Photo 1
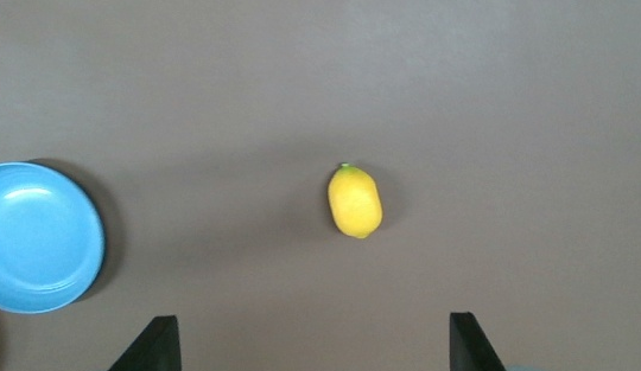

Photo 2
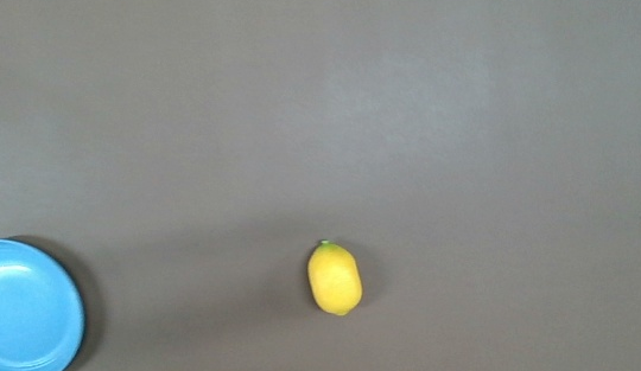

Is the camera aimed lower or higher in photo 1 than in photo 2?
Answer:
lower
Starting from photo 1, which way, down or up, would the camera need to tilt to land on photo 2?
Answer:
up
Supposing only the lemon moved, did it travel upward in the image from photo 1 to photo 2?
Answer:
no
